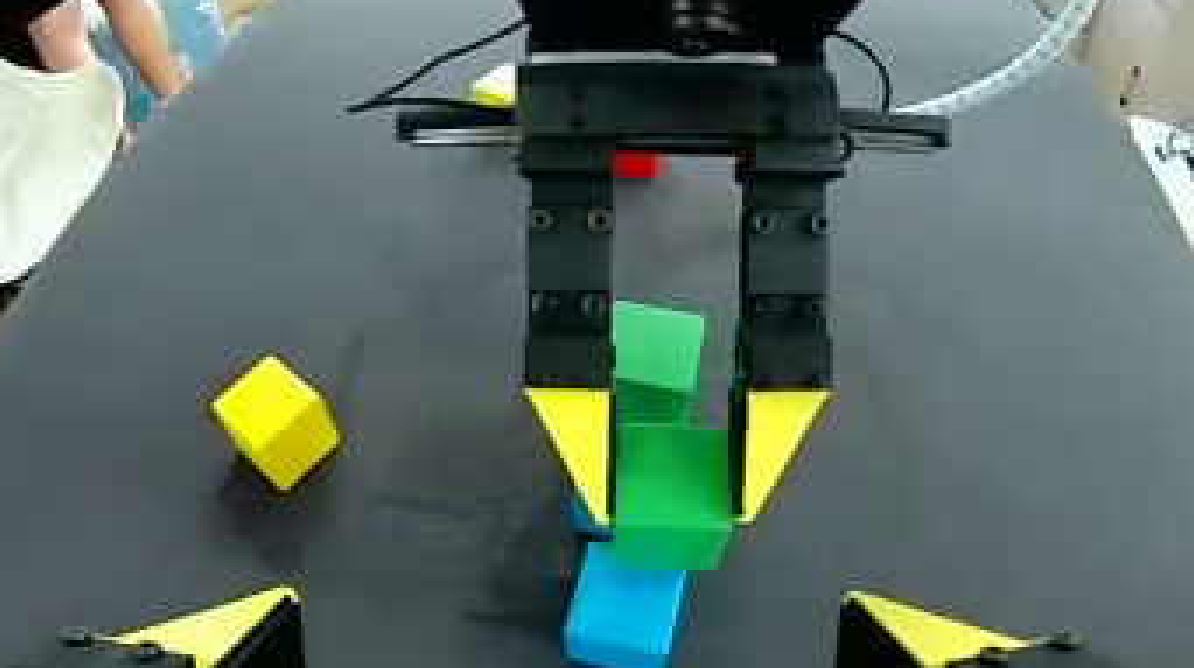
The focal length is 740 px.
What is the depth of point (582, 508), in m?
0.25
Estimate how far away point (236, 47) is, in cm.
48.7
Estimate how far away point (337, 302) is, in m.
0.32
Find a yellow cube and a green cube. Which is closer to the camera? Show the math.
Yellow cube: at (271, 414), depth ≈ 24.7 cm
Green cube: at (677, 491), depth ≈ 18.8 cm
Compare the depths: 18.8 < 24.7
Answer: green cube
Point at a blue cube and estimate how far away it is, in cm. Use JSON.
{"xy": [621, 617], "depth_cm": 19.8}
